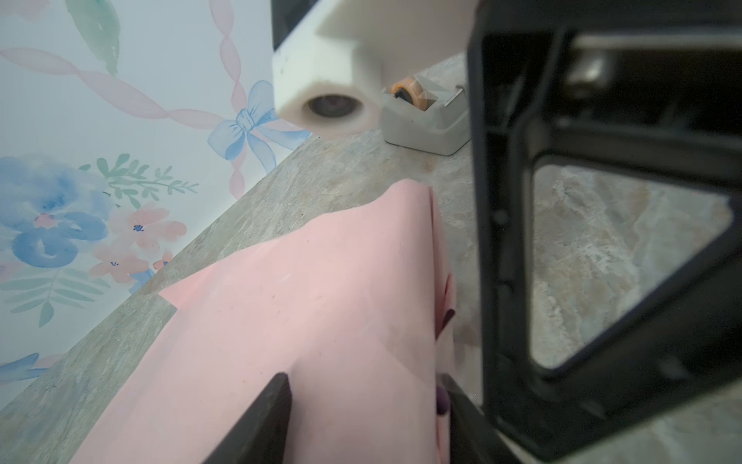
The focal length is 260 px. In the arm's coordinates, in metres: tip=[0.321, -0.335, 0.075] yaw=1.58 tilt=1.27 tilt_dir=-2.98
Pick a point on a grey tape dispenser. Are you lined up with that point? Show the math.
Grey tape dispenser: pixel (426, 121)
Spot straight below the gripper: (366, 382)
Offset right in the image ~ 0.050 m
Offset up in the image ~ 0.224 m
Image right, in the arm's axes = (cos(yaw), sin(yaw)) = (cos(1.58), sin(1.58)) = (-0.009, 1.000)
Image up, in the arm's axes = (-sin(yaw), cos(yaw)) = (-1.000, -0.009)
Move = offset right * image right + offset up * image up = 0.050 * (-0.009, 1.000) + 0.224 * (-1.000, -0.009) = (-0.224, 0.048) m
Goal = tip + move = (0.321, -0.335) + (-0.224, 0.048) = (0.097, -0.287) m
Distance to move = sqrt((-0.224)**2 + 0.048**2) = 0.229 m
Lined up (within 0.02 m)? 0.229 >= 0.02, so no
